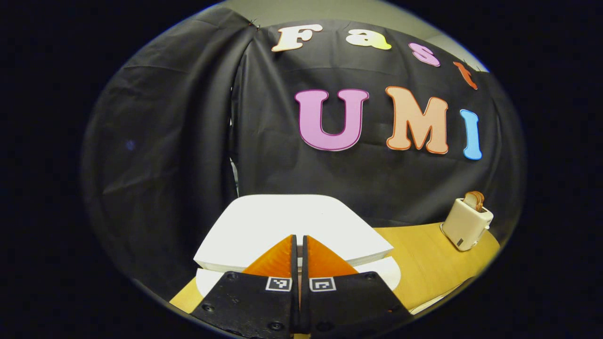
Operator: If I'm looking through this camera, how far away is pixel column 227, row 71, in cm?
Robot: About 47.0cm.
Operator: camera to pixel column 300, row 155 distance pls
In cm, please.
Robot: About 61.1cm.
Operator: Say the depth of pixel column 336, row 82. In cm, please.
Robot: About 50.0cm.
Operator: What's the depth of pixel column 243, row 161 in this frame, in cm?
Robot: About 62.6cm.
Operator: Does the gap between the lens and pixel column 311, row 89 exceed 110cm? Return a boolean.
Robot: False
